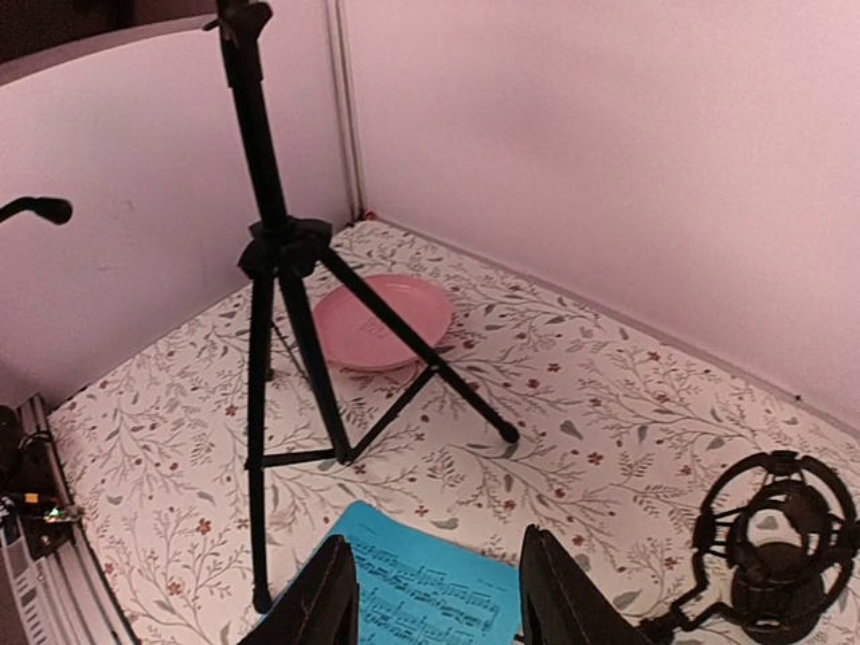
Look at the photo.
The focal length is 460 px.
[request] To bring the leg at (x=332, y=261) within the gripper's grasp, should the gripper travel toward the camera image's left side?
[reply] Yes
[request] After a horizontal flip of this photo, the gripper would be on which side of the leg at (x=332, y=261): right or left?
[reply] Left
